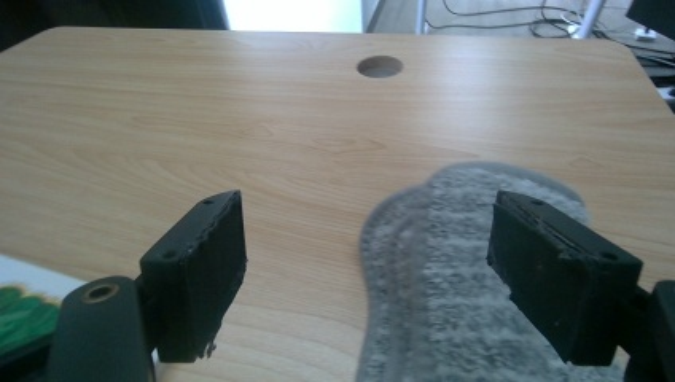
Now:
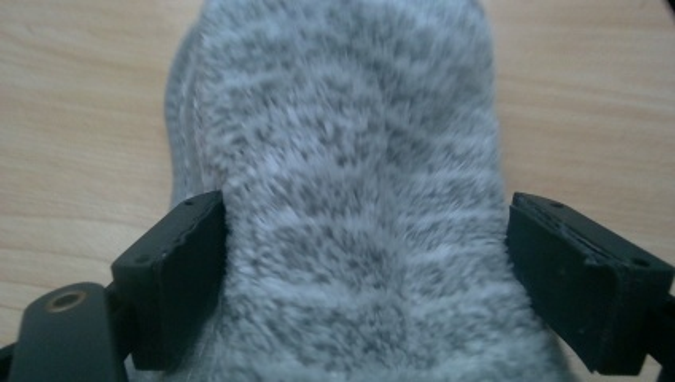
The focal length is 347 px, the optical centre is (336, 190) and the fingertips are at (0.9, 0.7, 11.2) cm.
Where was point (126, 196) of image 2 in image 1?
[332, 300]
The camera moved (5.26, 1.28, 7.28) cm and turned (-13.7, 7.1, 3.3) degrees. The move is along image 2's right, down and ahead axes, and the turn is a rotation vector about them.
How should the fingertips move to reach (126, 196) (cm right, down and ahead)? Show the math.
Match in image 1: (332, 300)
Lens distortion: small
With the camera's turn undone = (332, 300) rotated by (13.7, -7.1, -3.3) degrees = (293, 215)
Disparity in x = 293 - 126 = 167 px
Pixels from centre = 293 - 336 = -43 px
Depth = (focal length · move right - pixels from centre · move ahead) / disparity = (347 · 5.26 - (-43) · 7.28) / 167 = (1825.22 - (-313.04)) / 167 = 2138.26 / 167 = 12.8 cm
Right of the camera = (x - centre x) · depth / focal length = (126 - 336) · 12.8 / 347 = -7.7 cm
Down from the camera = (y - centre y) · depth / focal length = (196 - 190) · 12.8 / 347 = 0.2 cm
From the fingertips = (right, down, depth) - fingertips = (-7.7, 0.2, 12.8) - (0.9, 0.7, 11.2) = (-8.6, -0.5, 1.6) cm
Between the fingers? no
